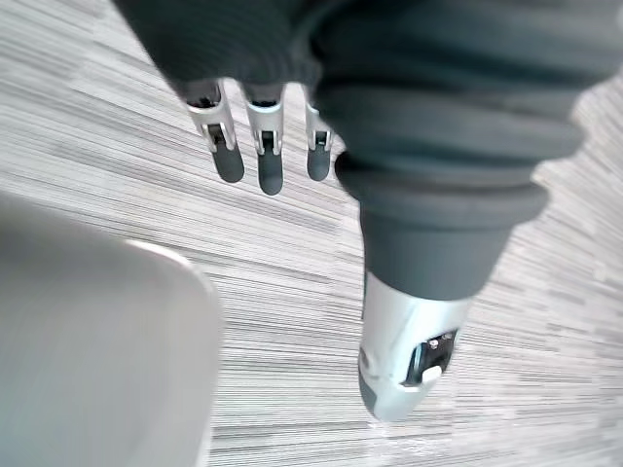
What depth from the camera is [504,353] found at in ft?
3.127

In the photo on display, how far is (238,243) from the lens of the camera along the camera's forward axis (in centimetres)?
59.3

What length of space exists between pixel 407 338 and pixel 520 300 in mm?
1163

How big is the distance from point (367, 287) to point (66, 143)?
59.7cm

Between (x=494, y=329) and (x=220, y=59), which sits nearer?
(x=220, y=59)

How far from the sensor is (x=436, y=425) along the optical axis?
810 millimetres

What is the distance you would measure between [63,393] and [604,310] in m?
1.857

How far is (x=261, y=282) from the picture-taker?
62.2cm

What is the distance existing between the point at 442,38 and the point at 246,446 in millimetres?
727

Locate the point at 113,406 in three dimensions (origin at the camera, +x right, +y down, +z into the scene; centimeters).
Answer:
(-13.5, 11.0, 19.3)

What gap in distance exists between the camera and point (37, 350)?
168mm

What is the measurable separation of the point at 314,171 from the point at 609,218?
1.862m

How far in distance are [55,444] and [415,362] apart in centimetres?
20.2

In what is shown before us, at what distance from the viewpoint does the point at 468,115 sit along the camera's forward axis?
5.2 cm

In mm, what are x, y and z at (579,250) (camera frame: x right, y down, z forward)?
(1103, 45, 1232)

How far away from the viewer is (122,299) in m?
0.221

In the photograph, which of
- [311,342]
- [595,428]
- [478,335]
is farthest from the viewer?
[595,428]

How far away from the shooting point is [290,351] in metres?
0.641

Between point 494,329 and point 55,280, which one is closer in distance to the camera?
point 55,280

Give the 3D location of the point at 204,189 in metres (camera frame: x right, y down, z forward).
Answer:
(-0.219, -0.098, 0.567)

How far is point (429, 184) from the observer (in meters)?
0.060

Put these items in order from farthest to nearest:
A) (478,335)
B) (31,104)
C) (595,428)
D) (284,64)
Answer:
(595,428), (478,335), (31,104), (284,64)
